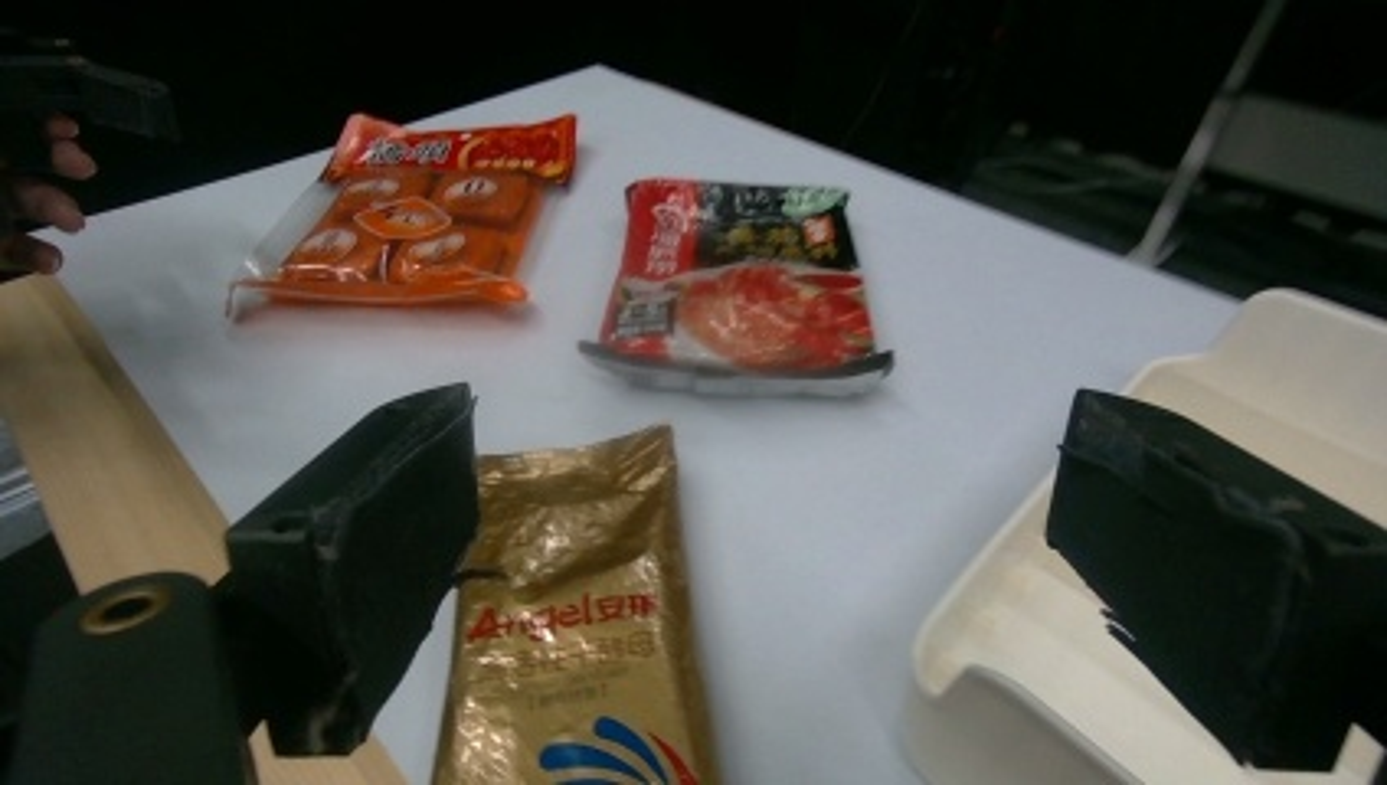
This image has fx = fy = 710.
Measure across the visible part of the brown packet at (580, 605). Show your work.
Real span ≈ 8.2 cm
Edge pixels: (459, 605), (688, 605)
Span in pixels = 688 − 459 = 229 px
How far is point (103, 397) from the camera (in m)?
0.361
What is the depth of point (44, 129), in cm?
30.4
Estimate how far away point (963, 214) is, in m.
0.517
